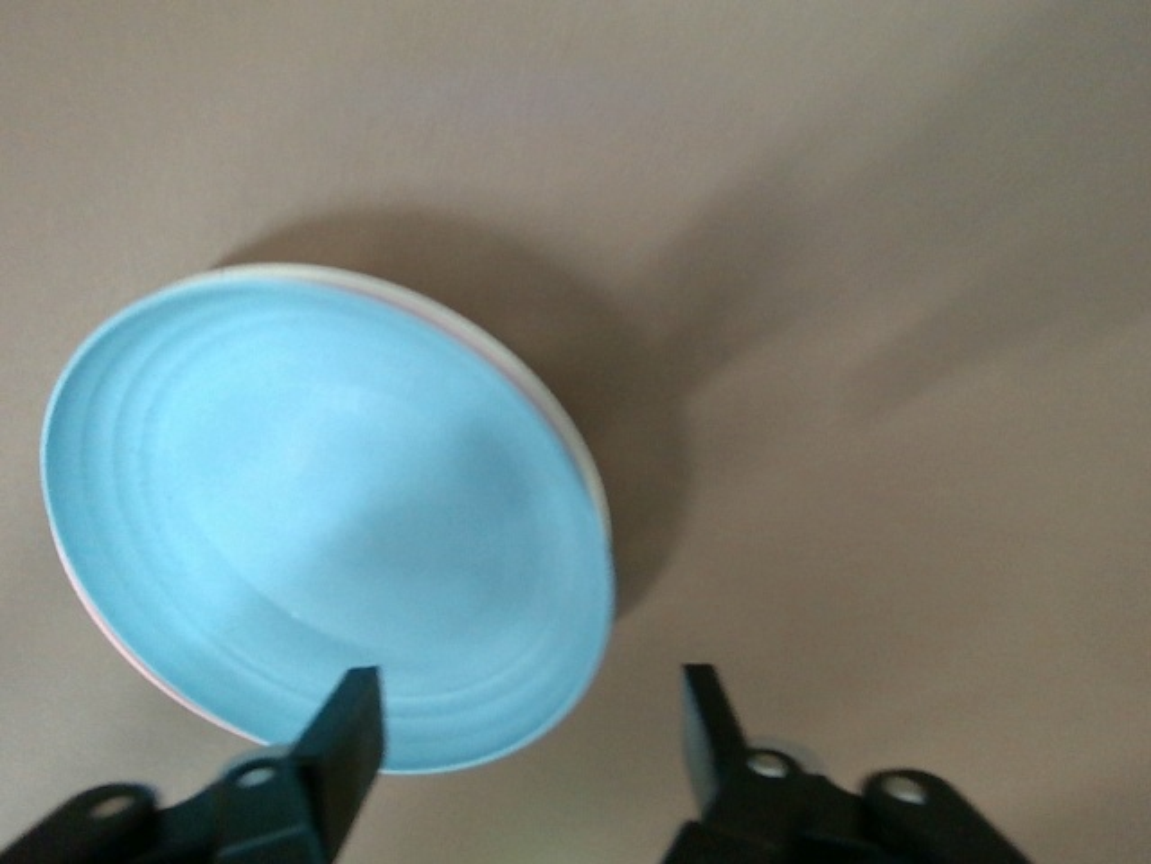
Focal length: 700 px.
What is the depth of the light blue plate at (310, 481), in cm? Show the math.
Real span ≈ 19.2 cm
Opposite edges: (41, 444), (612, 579)
Span in pixels = √((612 − 41)² + (579 − 444)²) = 587 px
Depth = focal length × real span ÷ span in pixels = 700 × 19.2 ÷ 587 = 22.9 cm
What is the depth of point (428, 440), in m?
0.236
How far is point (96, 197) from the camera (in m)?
0.235
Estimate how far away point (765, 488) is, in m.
0.262
